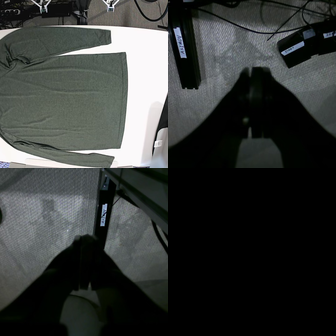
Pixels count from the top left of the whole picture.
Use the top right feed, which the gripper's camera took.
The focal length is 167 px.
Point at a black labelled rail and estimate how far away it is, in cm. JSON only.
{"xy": [181, 52], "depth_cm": 50.4}
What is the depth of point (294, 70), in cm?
64.0
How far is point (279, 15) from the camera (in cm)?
51.6
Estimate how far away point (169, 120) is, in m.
0.701
